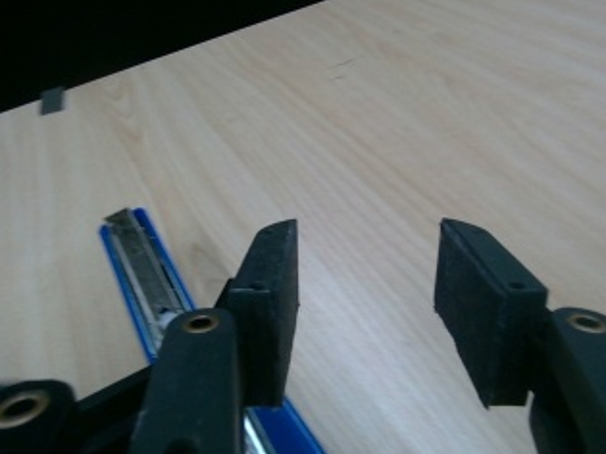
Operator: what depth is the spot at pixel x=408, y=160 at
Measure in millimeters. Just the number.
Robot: 271
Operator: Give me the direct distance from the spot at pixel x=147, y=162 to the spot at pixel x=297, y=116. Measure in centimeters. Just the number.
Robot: 11.8
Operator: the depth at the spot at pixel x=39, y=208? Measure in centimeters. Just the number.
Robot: 30.2
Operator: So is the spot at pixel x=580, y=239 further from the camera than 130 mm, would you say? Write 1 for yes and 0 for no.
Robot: 1
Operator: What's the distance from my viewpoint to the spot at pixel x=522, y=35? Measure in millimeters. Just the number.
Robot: 361
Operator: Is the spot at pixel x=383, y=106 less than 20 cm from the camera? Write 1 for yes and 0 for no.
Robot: 0
